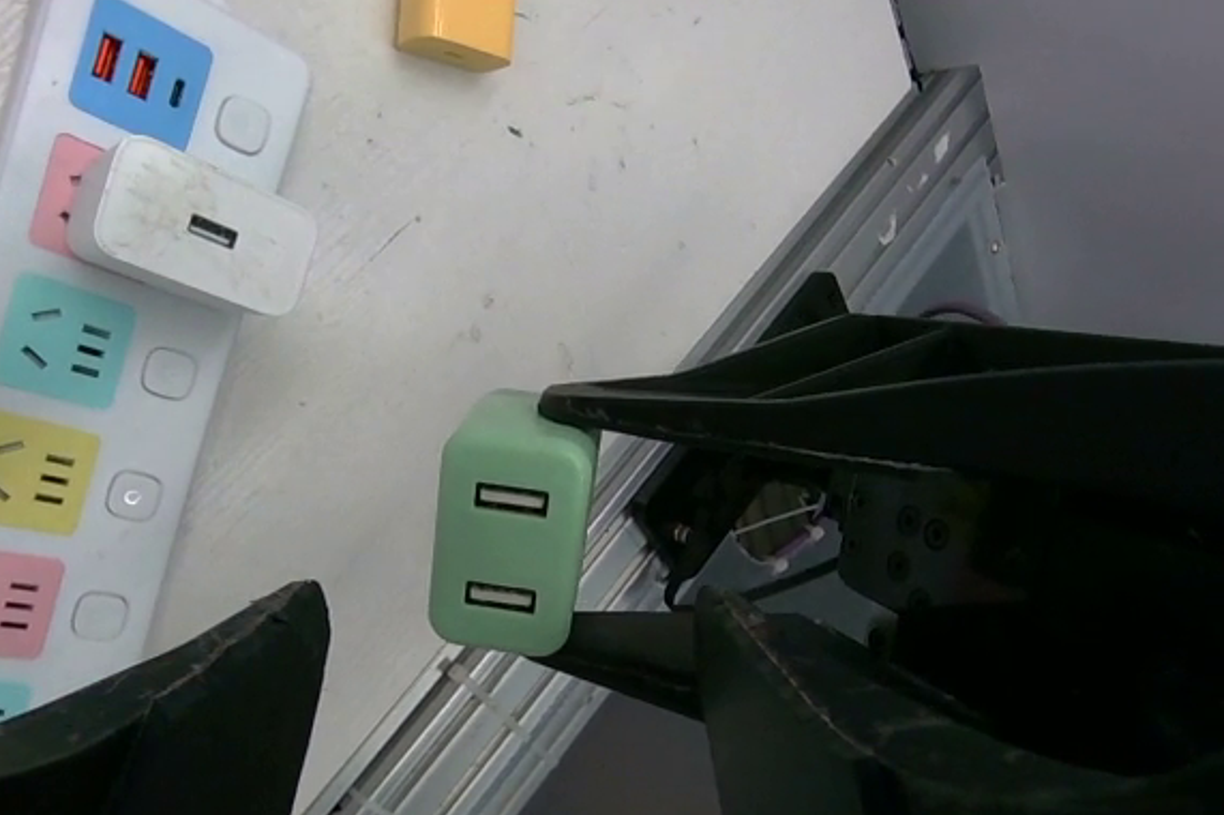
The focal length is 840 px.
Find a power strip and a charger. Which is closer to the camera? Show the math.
Power strip: at (78, 374), depth ≈ 25.8 cm
Charger: at (159, 217), depth ≈ 21.2 cm
Compare the depths: 21.2 < 25.8
Answer: charger
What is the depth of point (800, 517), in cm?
55.4
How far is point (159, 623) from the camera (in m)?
0.322
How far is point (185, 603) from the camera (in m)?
0.326
